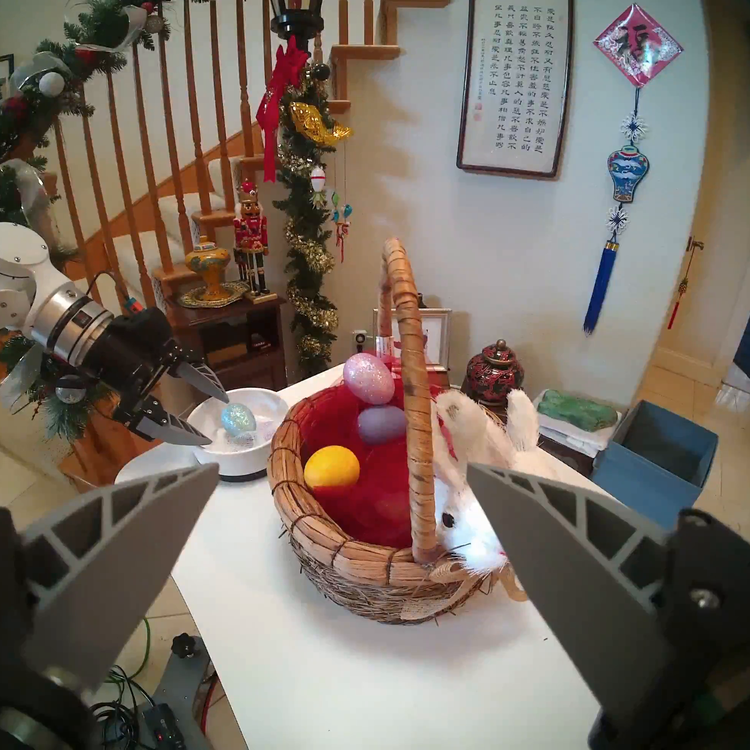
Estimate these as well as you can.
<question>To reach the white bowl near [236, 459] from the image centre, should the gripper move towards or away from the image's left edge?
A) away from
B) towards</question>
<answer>B</answer>
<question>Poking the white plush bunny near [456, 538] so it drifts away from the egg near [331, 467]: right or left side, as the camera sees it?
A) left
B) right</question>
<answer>A</answer>
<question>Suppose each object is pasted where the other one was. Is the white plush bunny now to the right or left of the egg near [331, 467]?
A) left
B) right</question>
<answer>A</answer>
